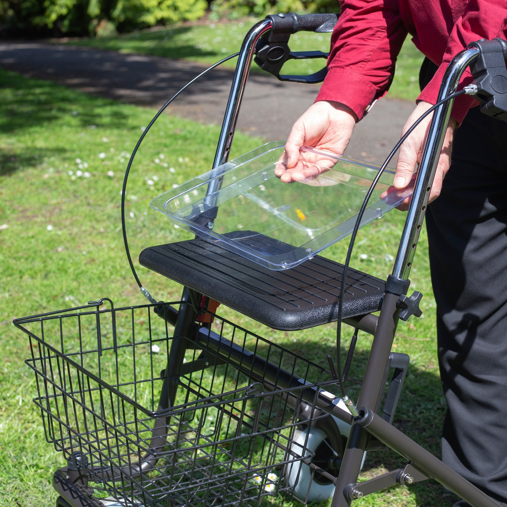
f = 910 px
Measured from the camera, the black cable housing near (359,224) is 1.2 m away.
Looking at the chrome frame tube near (429,163) and the clear plastic tray near (278,204), the one further back is the clear plastic tray.
Between the brake cable near (131,159) and the spot at pixel (2,424), the one lying at greater depth is the spot at pixel (2,424).
